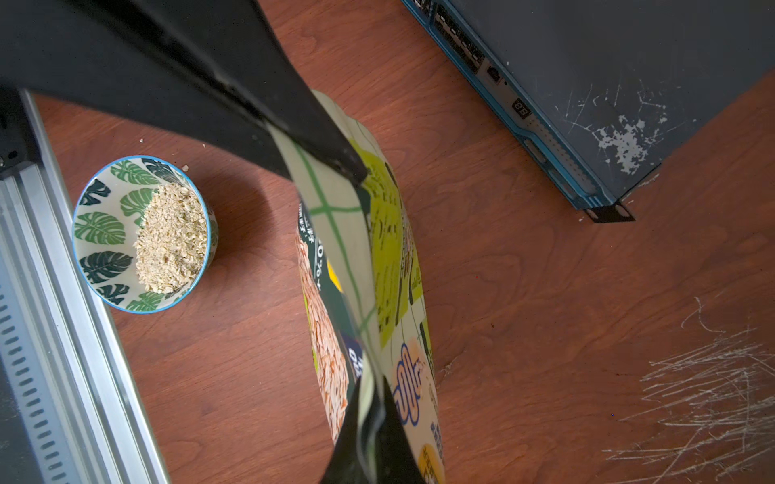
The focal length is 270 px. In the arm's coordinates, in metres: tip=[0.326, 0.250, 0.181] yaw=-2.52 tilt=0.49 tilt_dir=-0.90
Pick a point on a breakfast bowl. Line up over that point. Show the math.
Breakfast bowl: pixel (109, 217)
Where the gripper would land: (380, 297)
Gap right in the image ≈ -0.247 m
Gap up in the image ≈ 0.070 m
Image right, in the arm's axes = (cos(yaw), sin(yaw)) = (cos(-2.52), sin(-2.52)) = (-0.813, -0.582)
Image up, in the arm's axes = (-sin(yaw), cos(yaw)) = (0.582, -0.813)
Move = gap right × image right + gap up × image up = -0.247 × (-0.813, -0.582) + 0.070 × (0.582, -0.813) = (0.242, 0.087) m
Target = tip + move = (0.326, 0.250) + (0.242, 0.087) = (0.568, 0.337) m
Length of the move = √(0.242² + 0.087²) = 0.257 m
Lined up before moving (within 0.02 m)? 0.257 ≥ 0.02, so no
